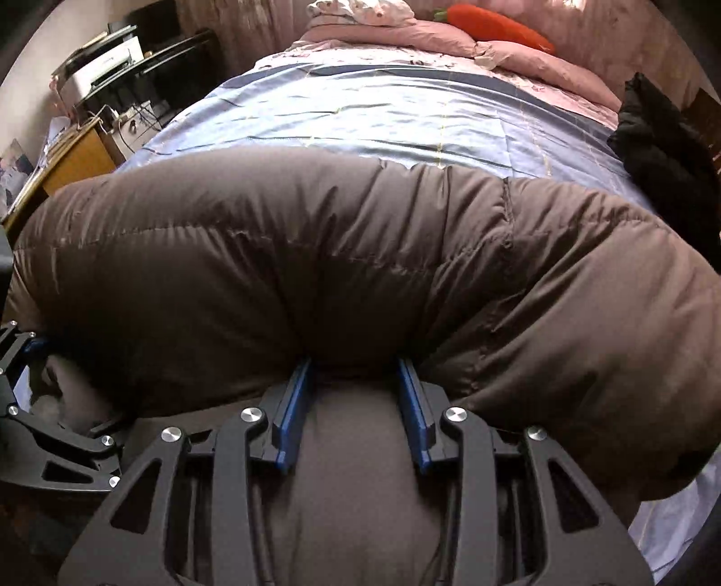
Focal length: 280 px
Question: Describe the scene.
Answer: A gripper's dark jaws with blue pads are at a puffy brown padded item above a bed with a light blue cover. Pink pillows and a long orange-red cushion lie at the head of the bed. A wooden desk with a printer-like device nearby is on the left, and a black item is on the right.

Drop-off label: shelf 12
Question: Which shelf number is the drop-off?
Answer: Shelf 12

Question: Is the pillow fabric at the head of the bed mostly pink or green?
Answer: Pink

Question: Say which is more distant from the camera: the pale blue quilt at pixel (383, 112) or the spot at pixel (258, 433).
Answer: Checking the pale blue quilt at pixel (383, 112) against the spot at pixel (258, 433), the farther from the camera turns out to be the pale blue quilt at pixel (383, 112).

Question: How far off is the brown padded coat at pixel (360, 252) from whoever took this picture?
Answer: The brown padded coat at pixel (360, 252) is at a depth of 0.09 m.

